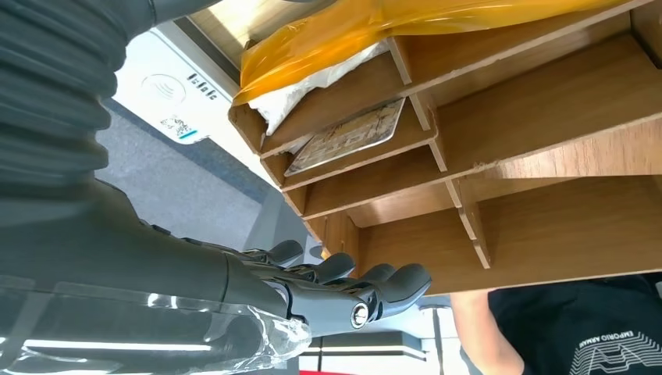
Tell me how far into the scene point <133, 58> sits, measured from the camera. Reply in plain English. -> In camera coordinates, point <133, 58> has a depth of 0.263 m.
